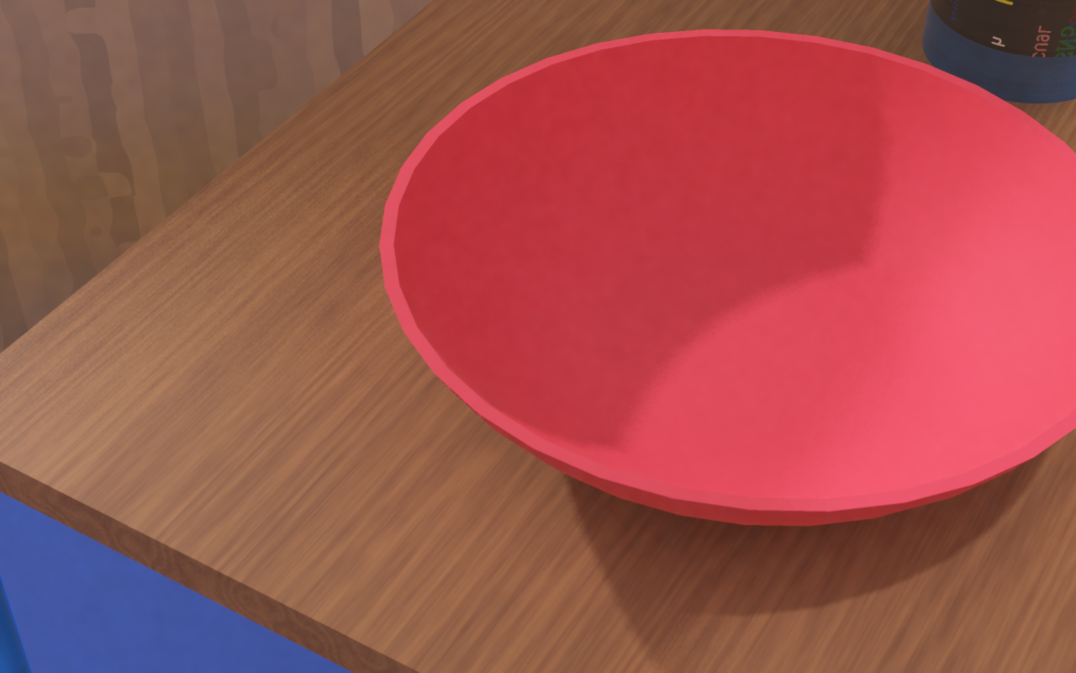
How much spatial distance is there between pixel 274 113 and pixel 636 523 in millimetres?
629

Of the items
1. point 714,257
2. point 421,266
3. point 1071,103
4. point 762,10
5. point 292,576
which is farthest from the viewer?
point 762,10

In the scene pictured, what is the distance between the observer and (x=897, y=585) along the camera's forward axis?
336mm

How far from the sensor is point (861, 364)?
378 millimetres

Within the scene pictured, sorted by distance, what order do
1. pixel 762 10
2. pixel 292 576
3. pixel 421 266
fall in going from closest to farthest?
pixel 292 576 → pixel 421 266 → pixel 762 10

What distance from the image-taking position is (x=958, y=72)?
1.531 ft

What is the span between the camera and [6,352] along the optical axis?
38.6 centimetres

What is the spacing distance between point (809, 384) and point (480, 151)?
9.4 cm

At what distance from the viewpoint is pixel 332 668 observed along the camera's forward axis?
0.691 meters

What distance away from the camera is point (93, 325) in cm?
39.3

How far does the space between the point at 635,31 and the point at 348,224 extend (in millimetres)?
118

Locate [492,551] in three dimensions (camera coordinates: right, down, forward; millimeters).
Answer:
(-9, 44, 342)

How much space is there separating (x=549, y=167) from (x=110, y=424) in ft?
0.393

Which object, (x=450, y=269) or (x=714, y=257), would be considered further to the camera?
(x=714, y=257)

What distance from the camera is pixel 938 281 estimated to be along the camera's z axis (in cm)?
39.3

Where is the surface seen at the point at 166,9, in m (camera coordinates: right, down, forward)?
(-0.194, -0.170, 0.877)

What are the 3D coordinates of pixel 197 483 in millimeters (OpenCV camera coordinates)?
(-72, 31, 356)

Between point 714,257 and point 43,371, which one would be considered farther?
point 714,257

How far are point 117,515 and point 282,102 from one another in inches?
23.82

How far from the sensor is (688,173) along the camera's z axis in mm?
418

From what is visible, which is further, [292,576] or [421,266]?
[421,266]

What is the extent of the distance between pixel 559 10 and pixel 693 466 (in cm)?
19.1

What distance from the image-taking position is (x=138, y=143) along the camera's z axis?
3.043 feet
